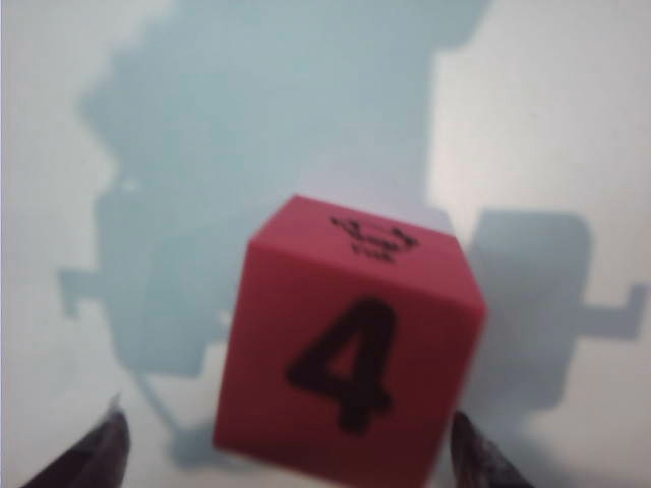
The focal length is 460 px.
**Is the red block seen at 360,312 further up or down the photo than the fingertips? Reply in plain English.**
The red block seen at 360,312 is further up in the photo.

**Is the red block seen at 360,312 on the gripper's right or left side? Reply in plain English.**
The side of the gripper that the red block seen at 360,312 is on is the right.

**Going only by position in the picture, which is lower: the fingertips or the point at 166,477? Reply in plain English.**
The point at 166,477 is lower in the picture.

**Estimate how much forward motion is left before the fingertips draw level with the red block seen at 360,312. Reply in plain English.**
The fingertips would draw even with the red block seen at 360,312 after a forward move of 0.014 m.

